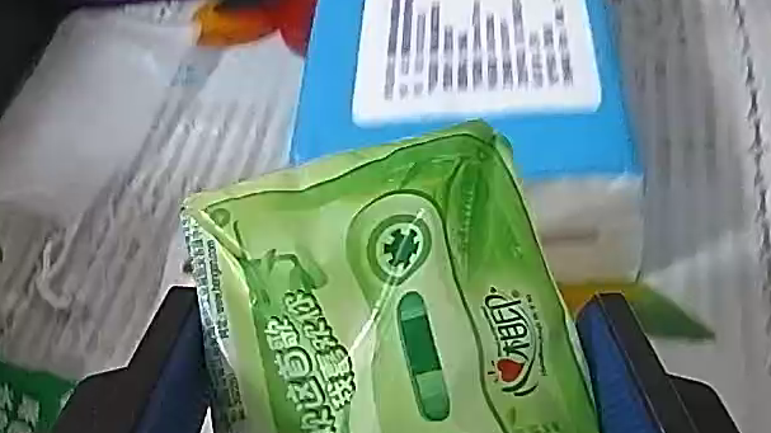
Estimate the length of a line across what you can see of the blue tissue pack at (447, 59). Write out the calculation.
Physical span ≈ 8.6 cm
Endpoints: (306, 59), (617, 59)
Span in pixels = 617 − 306 = 311 px
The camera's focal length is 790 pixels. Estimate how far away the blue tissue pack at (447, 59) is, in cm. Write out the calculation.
Depth = focal length × physical span ÷ span in pixels = 790 × 8.6 ÷ 311 = 21.8 cm
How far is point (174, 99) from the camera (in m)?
0.306
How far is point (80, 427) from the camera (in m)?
0.081
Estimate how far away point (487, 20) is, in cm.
21.5
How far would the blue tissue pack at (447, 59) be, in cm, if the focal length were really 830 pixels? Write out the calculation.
Depth = focal length × physical span ÷ span in pixels = 830 × 8.6 ÷ 311 = 23.0 cm
